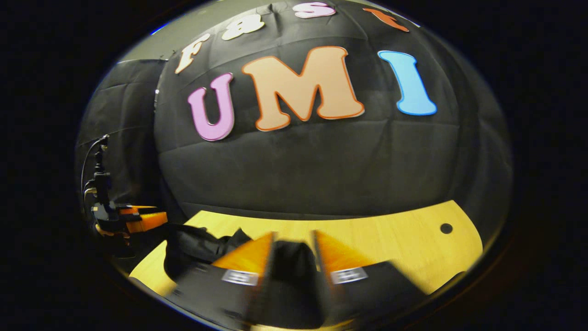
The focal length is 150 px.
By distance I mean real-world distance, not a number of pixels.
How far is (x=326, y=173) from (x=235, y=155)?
34.8 cm

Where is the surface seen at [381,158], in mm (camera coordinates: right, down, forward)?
(290, -78, 419)

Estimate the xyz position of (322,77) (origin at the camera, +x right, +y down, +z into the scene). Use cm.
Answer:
(9.7, -36.3, 36.3)

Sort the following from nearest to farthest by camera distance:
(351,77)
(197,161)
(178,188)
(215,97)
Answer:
1. (351,77)
2. (215,97)
3. (197,161)
4. (178,188)

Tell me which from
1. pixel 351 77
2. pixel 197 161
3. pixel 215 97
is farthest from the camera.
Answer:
pixel 197 161

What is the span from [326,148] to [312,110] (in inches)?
5.72

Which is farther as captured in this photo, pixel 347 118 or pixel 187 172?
pixel 187 172

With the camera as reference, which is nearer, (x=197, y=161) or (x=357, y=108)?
(x=357, y=108)

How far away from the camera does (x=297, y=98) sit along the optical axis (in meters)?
0.413

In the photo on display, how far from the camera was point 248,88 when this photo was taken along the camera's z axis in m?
0.434

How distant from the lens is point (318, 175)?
498 millimetres

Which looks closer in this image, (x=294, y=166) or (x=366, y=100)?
(x=366, y=100)

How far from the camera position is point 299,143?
47.2 cm

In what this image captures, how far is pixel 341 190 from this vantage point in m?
0.496

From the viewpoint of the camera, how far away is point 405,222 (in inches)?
13.33

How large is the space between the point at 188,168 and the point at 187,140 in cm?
15.5

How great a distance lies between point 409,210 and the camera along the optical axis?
1.461 ft

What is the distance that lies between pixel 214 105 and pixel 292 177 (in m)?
0.464

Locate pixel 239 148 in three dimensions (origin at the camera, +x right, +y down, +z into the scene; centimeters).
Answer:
(-19.6, -13.3, 53.6)

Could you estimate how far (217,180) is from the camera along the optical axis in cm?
62.1

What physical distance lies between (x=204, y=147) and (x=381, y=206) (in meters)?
0.764

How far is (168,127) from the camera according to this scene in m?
0.564

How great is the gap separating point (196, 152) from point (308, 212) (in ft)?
1.885
